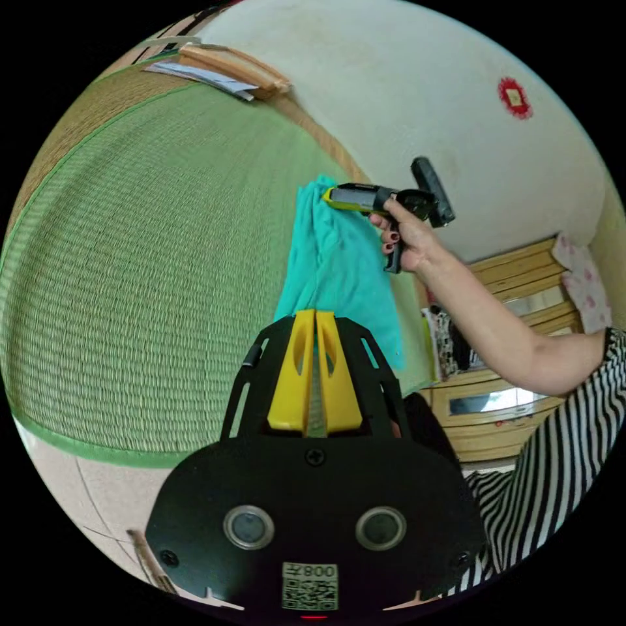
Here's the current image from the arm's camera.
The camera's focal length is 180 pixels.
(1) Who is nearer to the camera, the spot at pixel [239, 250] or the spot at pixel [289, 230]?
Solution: The spot at pixel [239, 250].
